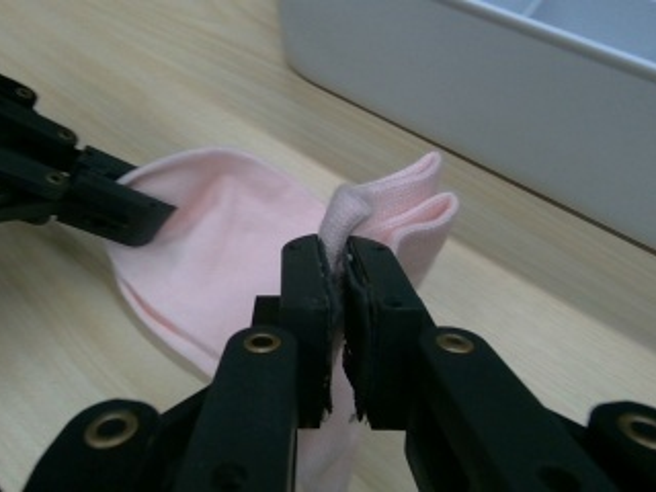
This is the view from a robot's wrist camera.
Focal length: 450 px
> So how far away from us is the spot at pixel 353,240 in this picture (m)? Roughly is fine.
around 0.10 metres
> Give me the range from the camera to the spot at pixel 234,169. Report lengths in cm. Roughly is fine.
around 19 centimetres
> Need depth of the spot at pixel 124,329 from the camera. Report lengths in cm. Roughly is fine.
around 18 centimetres
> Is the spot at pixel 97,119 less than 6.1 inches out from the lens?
nope
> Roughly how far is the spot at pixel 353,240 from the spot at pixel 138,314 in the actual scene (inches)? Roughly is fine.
around 4 inches
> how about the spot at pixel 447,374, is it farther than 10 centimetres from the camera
nope
